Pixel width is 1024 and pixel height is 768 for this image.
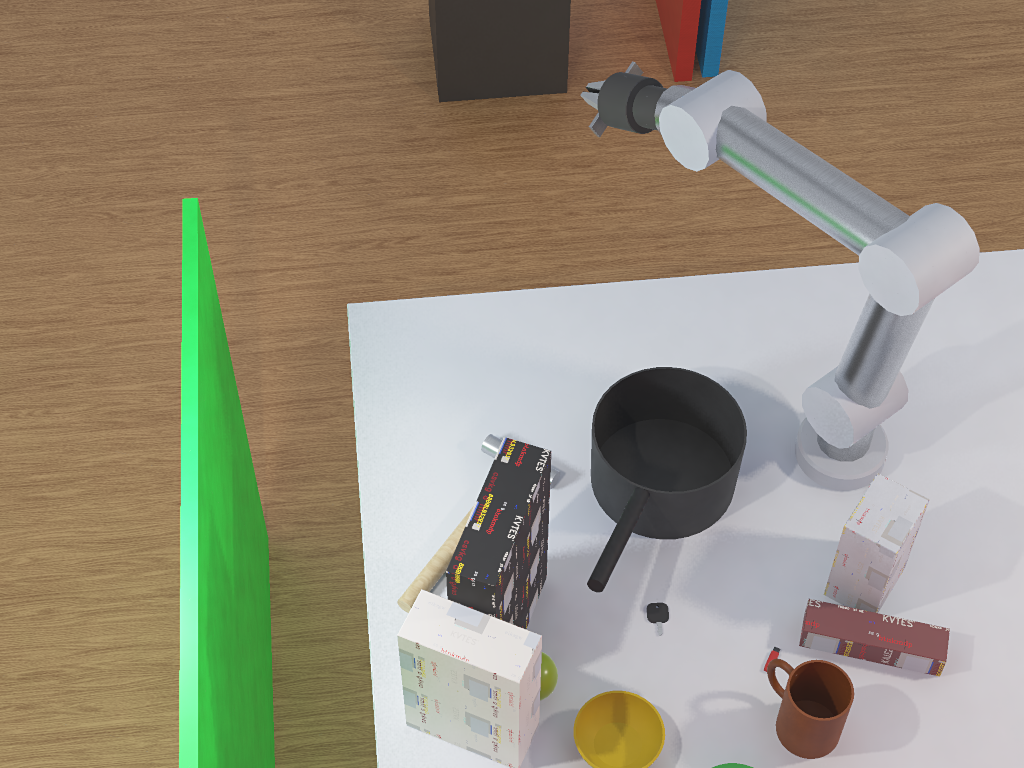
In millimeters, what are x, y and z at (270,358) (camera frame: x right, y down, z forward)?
(-451, -48, 3261)

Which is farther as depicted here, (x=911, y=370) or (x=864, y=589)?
(x=911, y=370)

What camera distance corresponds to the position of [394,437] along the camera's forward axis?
238.2 centimetres

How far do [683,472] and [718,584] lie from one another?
0.570 ft

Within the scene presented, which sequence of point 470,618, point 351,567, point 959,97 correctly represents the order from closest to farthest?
point 470,618 → point 351,567 → point 959,97

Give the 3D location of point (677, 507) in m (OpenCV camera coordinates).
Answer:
(0.211, 0.157, 2.221)

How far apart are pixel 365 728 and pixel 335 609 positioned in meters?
0.226

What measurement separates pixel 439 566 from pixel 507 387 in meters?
0.315

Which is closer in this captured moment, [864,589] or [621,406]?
[864,589]

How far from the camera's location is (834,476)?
7.573 feet

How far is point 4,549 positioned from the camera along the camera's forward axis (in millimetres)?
3012

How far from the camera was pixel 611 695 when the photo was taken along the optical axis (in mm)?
2116

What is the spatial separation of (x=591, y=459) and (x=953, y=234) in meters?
0.581

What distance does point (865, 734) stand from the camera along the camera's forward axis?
2.124 m

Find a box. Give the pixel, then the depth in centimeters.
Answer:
(875, 637), 215.7 centimeters

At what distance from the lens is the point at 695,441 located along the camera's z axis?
93.50 inches

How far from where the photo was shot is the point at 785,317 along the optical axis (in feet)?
8.232

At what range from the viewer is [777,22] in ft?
12.511
